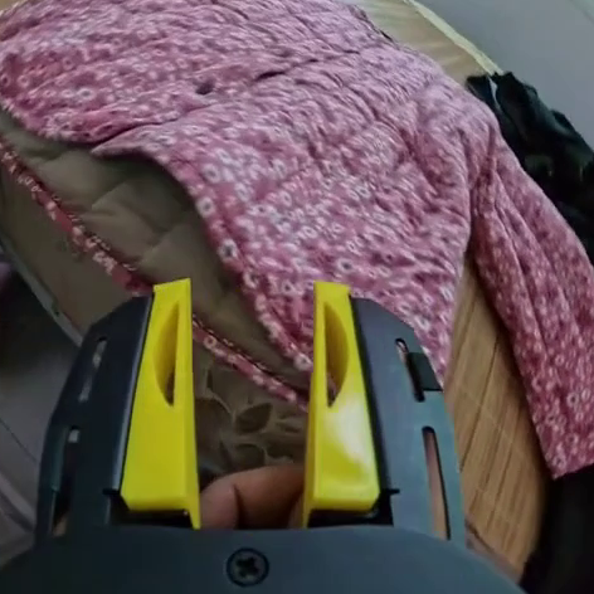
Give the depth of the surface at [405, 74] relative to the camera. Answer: 0.534 m.
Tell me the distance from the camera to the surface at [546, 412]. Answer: 0.378 m.
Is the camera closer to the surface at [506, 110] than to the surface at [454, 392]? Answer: No.
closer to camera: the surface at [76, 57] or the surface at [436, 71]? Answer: The surface at [76, 57].
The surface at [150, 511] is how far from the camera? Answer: 0.057 m.
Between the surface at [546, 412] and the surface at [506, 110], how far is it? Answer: 0.818 m.
